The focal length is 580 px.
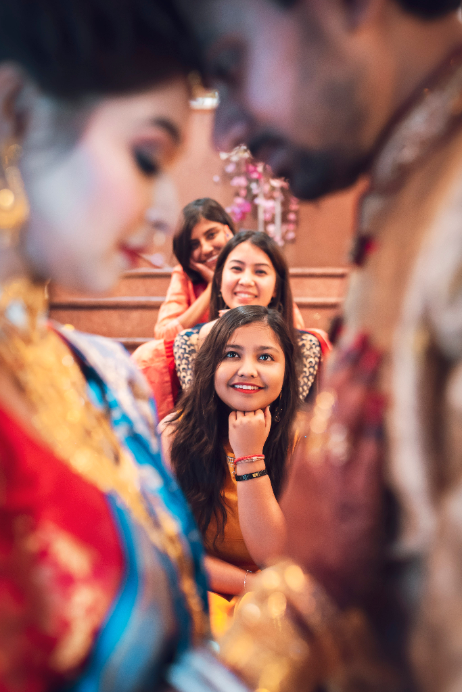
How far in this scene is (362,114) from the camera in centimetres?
55

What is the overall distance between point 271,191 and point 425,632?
2.51 meters

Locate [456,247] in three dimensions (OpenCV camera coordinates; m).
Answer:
(0.17, -0.07, 0.43)

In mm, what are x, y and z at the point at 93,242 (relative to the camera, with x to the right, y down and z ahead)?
(-128, -97, 550)

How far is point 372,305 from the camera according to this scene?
522 mm

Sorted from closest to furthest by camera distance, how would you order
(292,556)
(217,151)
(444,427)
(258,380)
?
1. (444,427)
2. (292,556)
3. (217,151)
4. (258,380)

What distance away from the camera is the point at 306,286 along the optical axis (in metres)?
2.81

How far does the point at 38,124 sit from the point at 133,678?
0.48 metres

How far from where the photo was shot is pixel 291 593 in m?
0.52

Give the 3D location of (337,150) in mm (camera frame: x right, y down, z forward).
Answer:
(102, -188, 563)

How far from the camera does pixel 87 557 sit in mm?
467

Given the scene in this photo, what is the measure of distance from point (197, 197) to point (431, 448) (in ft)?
7.00

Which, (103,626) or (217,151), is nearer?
(103,626)

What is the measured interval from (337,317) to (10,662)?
1.35ft

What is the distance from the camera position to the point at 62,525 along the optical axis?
46cm

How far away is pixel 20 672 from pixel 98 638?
7 cm

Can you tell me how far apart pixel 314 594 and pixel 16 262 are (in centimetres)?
41

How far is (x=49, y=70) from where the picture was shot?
51 centimetres

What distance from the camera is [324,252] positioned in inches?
110

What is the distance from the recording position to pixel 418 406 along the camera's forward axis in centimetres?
45

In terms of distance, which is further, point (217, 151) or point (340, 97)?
point (217, 151)

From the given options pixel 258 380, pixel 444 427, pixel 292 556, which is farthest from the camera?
pixel 258 380
